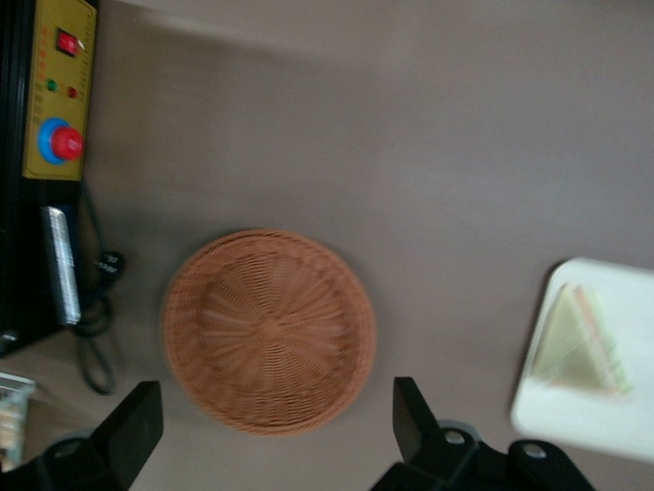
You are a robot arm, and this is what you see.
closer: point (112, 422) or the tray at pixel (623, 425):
point (112, 422)
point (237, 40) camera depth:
54 centimetres
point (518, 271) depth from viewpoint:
56 centimetres
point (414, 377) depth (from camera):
59 centimetres
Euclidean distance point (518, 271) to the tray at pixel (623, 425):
28 centimetres
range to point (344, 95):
54 centimetres
